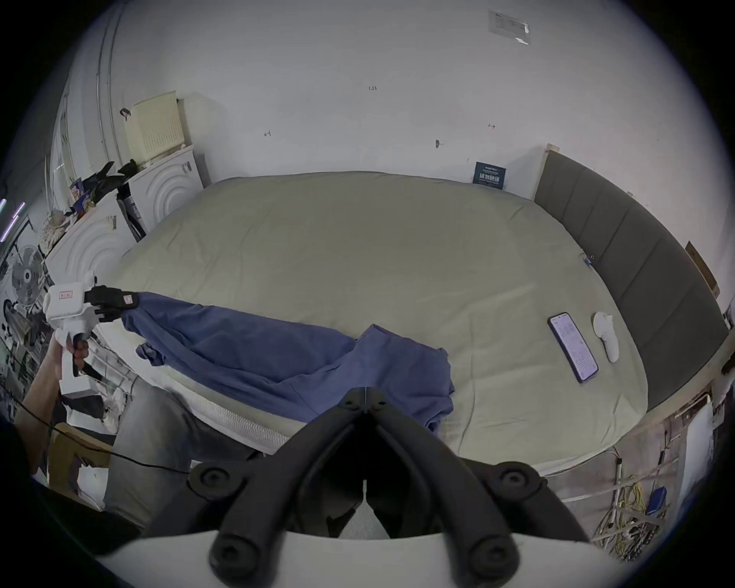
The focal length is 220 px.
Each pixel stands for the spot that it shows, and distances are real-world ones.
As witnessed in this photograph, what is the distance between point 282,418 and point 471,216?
2.537 feet

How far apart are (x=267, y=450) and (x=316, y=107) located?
1382 mm

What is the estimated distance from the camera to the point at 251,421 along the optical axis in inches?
10.71

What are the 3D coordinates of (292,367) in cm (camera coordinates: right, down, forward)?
(-11.4, 11.1, 30.6)

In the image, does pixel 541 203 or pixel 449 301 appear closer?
pixel 449 301

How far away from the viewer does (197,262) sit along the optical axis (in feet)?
1.699

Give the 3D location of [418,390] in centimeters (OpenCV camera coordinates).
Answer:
(6.4, 12.1, 25.2)

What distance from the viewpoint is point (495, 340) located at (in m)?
0.350

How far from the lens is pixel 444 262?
1.615 ft

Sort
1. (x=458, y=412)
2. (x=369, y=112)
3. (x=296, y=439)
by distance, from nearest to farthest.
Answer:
(x=296, y=439)
(x=458, y=412)
(x=369, y=112)

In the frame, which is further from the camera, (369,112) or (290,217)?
(369,112)

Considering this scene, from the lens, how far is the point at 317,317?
15.47 inches

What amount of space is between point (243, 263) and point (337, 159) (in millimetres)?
885

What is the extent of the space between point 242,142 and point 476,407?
66.46 inches

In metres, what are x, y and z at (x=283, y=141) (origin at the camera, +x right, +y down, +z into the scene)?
(-0.493, -0.898, 1.015)

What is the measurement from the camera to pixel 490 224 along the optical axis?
0.629 meters

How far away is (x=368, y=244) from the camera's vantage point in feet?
1.784

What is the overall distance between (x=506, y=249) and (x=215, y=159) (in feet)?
5.970

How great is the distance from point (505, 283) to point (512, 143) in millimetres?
932

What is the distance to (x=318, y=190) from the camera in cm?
83.6

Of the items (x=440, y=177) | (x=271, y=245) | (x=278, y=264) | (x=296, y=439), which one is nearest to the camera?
(x=296, y=439)

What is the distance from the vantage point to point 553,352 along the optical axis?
0.317 metres

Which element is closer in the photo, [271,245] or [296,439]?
[296,439]
